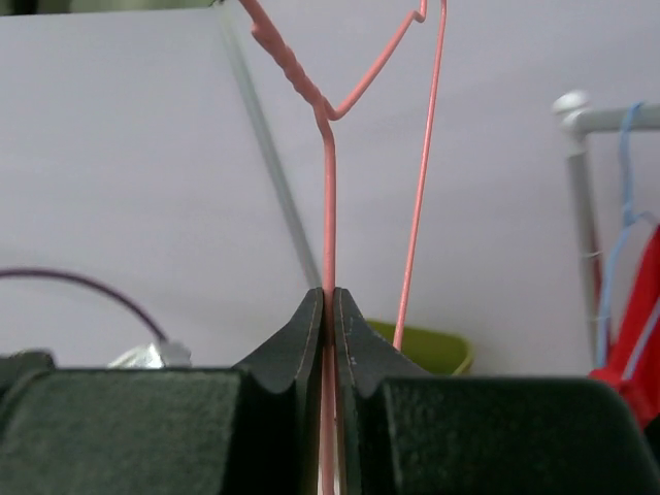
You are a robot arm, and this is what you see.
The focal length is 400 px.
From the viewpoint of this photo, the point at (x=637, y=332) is 44.6cm away.
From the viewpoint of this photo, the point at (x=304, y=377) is 7.4cm away.
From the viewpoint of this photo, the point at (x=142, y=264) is 83.8cm away.
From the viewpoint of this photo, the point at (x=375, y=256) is 92.0cm away.
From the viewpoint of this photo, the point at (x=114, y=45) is 80.4cm away.
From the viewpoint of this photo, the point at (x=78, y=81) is 76.4cm away.
